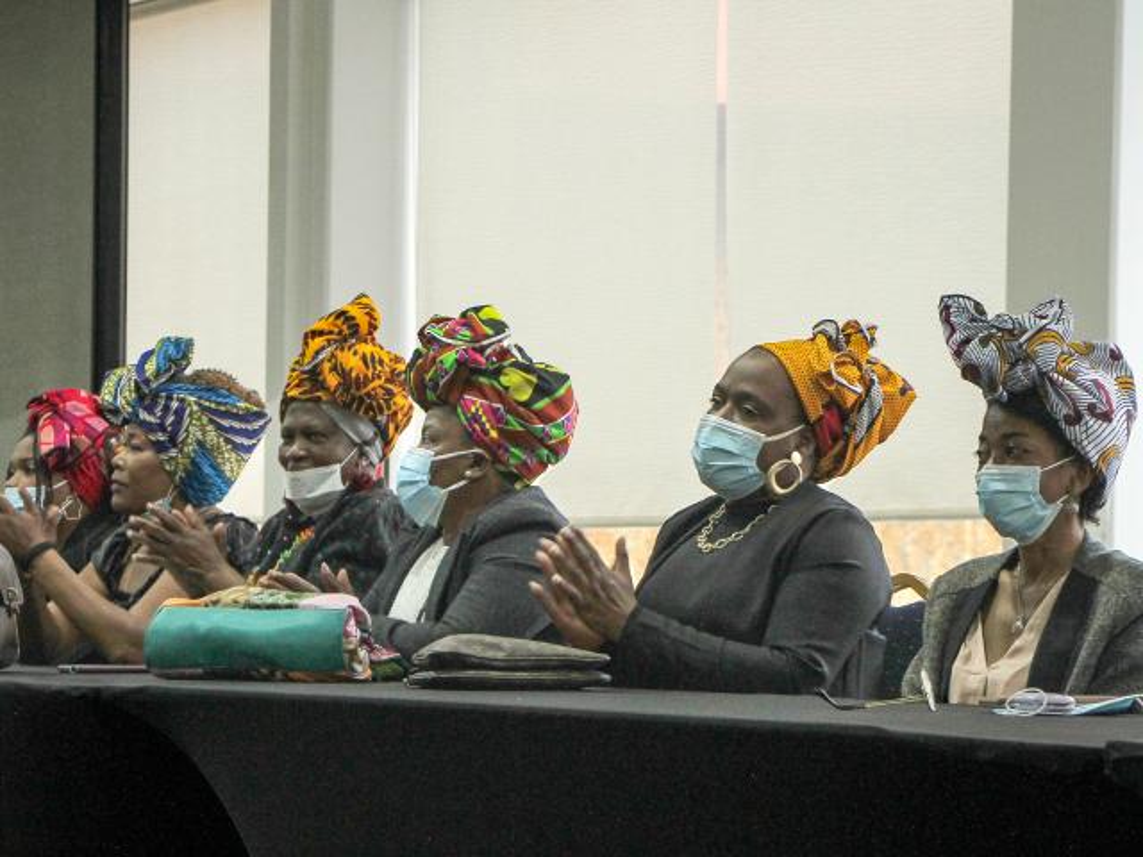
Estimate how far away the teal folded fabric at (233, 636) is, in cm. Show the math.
Opposite edges: (143, 640), (343, 640)
Real size ≈ 30.8 cm
Size in pixels = 343 - 143 = 200 px
Focal length ≈ 3840 px
Distance = focal length × real size / size in pixels = 3840 × 30.8 / 200 = 591.4 cm
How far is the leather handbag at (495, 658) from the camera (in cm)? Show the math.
Opposite edges: (410, 662), (609, 662)
Real size ≈ 28.2 cm
Size in pixels = 609 - 410 = 199 px
Distance = focal length × real size / size in pixels = 3840 × 28.2 / 199 = 544.2 cm
